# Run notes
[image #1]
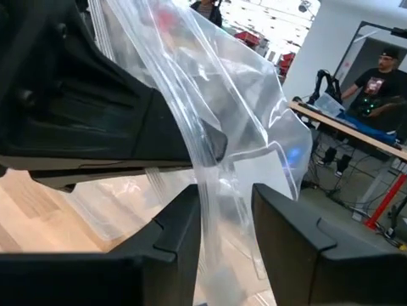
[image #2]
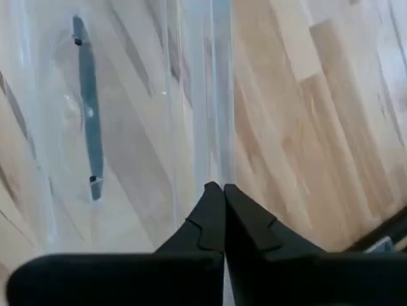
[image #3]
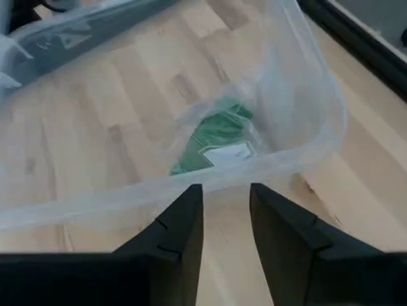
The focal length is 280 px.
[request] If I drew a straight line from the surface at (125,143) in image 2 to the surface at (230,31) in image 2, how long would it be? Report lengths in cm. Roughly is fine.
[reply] 16 cm
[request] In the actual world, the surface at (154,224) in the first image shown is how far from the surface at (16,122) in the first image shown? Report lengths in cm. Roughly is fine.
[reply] 5 cm
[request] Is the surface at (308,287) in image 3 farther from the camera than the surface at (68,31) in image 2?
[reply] no
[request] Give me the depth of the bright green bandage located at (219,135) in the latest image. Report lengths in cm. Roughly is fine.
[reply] 34 cm
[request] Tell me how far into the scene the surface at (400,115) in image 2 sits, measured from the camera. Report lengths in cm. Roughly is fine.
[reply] 37 cm
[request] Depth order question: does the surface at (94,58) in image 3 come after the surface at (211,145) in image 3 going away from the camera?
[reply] yes
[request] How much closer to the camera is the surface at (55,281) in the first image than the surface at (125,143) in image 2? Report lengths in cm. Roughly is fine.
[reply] 23 cm
